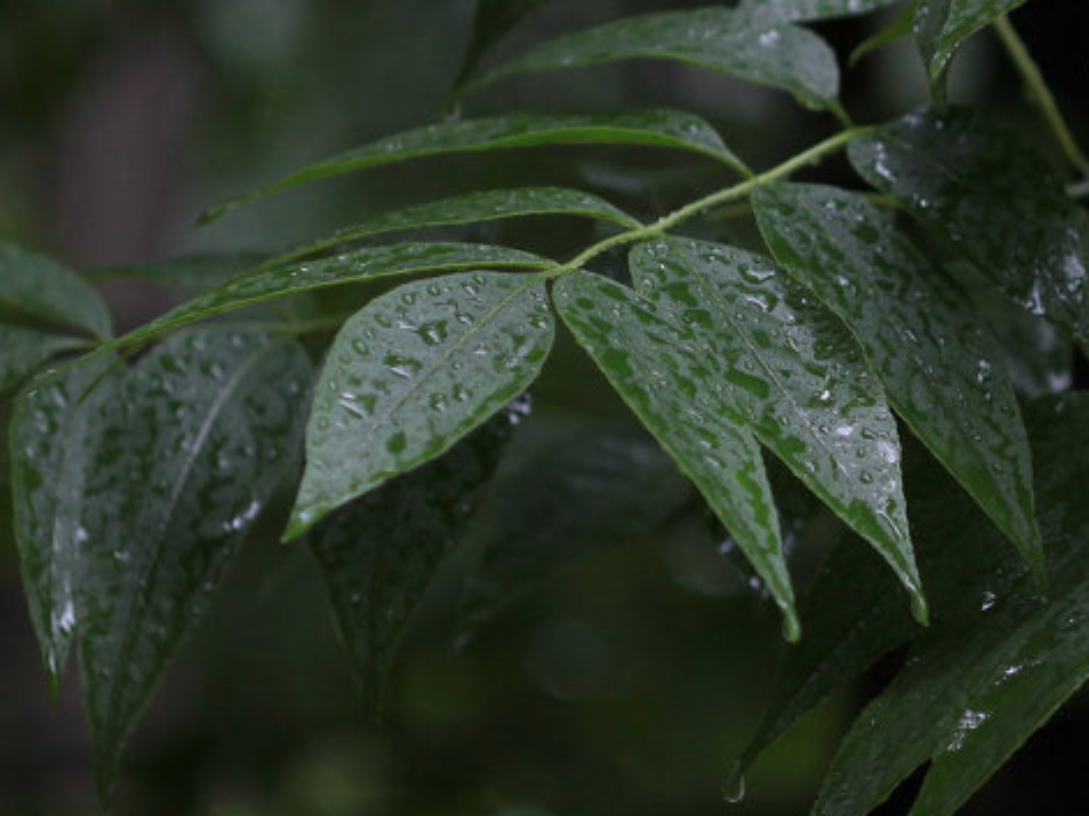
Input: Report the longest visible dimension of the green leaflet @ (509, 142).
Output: 90 millimetres
